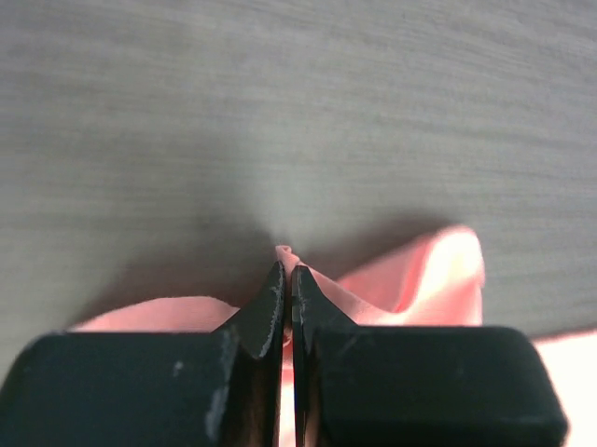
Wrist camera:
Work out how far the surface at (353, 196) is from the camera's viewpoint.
16.7 cm
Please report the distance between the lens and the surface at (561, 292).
24.4 cm
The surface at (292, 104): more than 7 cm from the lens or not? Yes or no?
yes
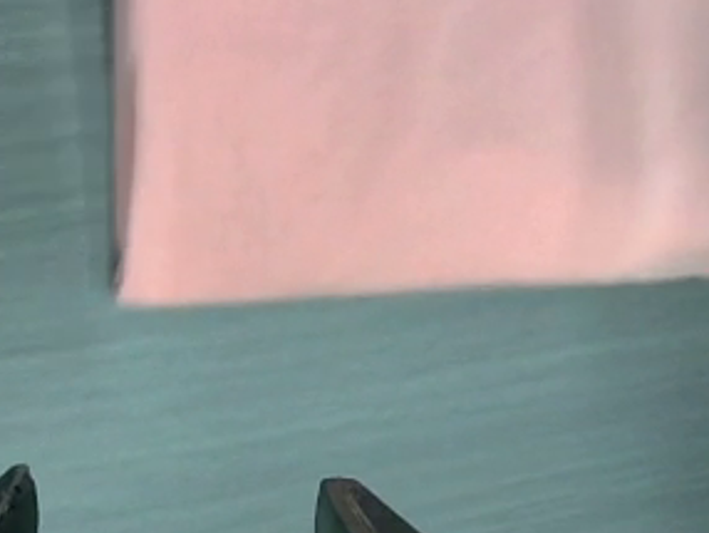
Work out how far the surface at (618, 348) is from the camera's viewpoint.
40.6 cm
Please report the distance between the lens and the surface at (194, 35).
32.2 cm
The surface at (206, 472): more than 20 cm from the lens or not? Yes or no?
yes
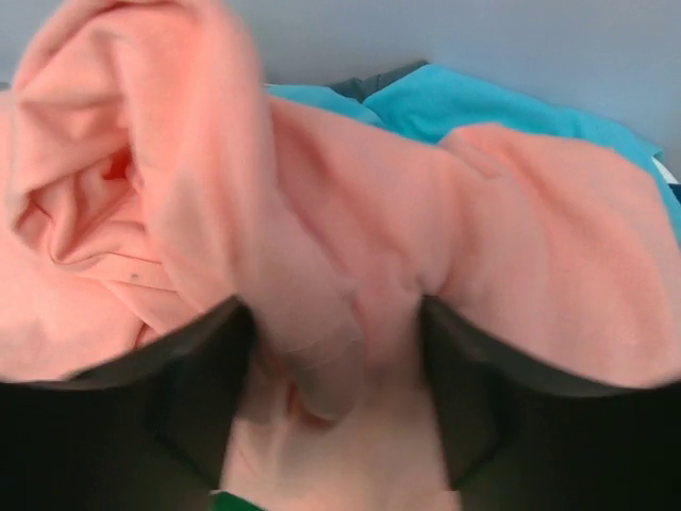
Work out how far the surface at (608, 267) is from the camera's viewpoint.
15.8 cm
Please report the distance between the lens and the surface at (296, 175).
13.9 cm
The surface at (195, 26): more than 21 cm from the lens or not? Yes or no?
no
